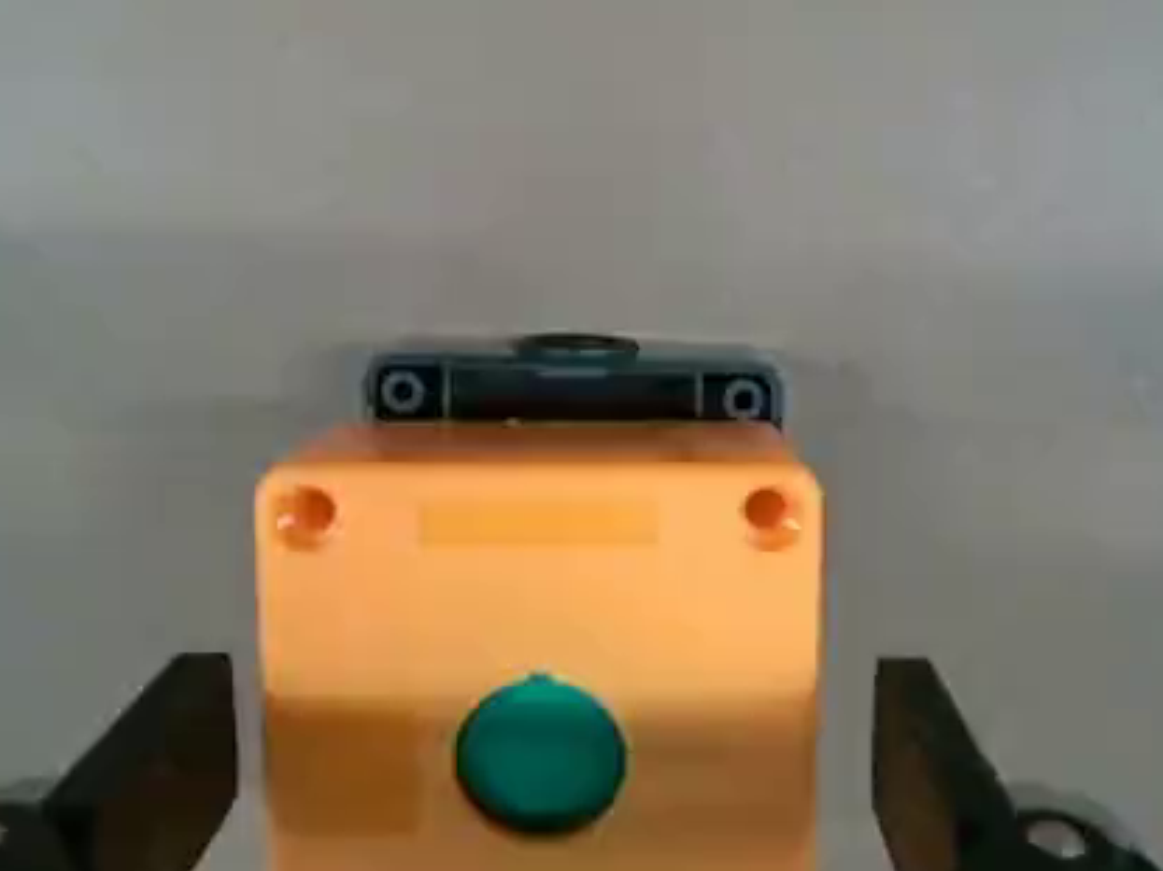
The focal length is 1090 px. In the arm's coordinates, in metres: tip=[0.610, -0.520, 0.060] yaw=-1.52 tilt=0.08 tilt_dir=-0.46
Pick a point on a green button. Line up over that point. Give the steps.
Green button: pixel (542, 751)
Going straight down, the gripper lands at: (561, 673)
Error right in the image ≈ -0.001 m
Error up in the image ≈ -0.001 m
Image right, in the arm's axes = (cos(yaw), sin(yaw)) = (cos(-1.52), sin(-1.52)) = (0.051, -0.999)
Image up, in the arm's axes = (-sin(yaw), cos(yaw)) = (0.999, 0.051)
Move = error right * image right + error up * image up = -0.001 * (0.051, -0.999) + (-0.001) * (0.999, 0.051) = (-0.001, 0.001) m
Goal = tip + move = (0.610, -0.520) + (-0.001, 0.001) = (0.609, -0.519) m
Length of the move = sqrt((-0.001)^2 + 0.001^2) = 0.001 m
Lined up before the move (within 0.02 m)? 0.001 < 0.02, so yes
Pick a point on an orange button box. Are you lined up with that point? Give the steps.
Orange button box: pixel (536, 561)
Going straight down, the gripper lands at: (561, 673)
Error right in the image ≈ -0.002 m
Error up in the image ≈ 0.023 m
Image right, in the arm's axes = (cos(yaw), sin(yaw)) = (cos(-1.52), sin(-1.52)) = (0.051, -0.999)
Image up, in the arm's axes = (-sin(yaw), cos(yaw)) = (0.999, 0.051)
Move = error right * image right + error up * image up = -0.002 * (0.051, -0.999) + 0.023 * (0.999, 0.051) = (0.023, 0.003) m
Goal = tip + move = (0.610, -0.520) + (0.023, 0.003) = (0.633, -0.517) m
Length of the move = sqrt(0.023^2 + 0.003^2) = 0.023 m
Lined up (within 0.02 m)? 0.023 >= 0.02, so no
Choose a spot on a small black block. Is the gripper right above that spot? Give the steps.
Small black block: pixel (573, 393)
Going straight down, the gripper lands at: (561, 673)
Error right in the image ≈ 0.002 m
Error up in the image ≈ 0.037 m
Image right, in the arm's axes = (cos(yaw), sin(yaw)) = (cos(-1.52), sin(-1.52)) = (0.051, -0.999)
Image up, in the arm's axes = (-sin(yaw), cos(yaw)) = (0.999, 0.051)
Move = error right * image right + error up * image up = 0.002 * (0.051, -0.999) + 0.037 * (0.999, 0.051) = (0.037, 0.000) m
Goal = tip + move = (0.610, -0.520) + (0.037, 0.000) = (0.647, -0.520) m
Length of the move = sqrt(0.037^2 + 0.000^2) = 0.037 m
Lined up (within 0.02 m)? 0.037 >= 0.02, so no
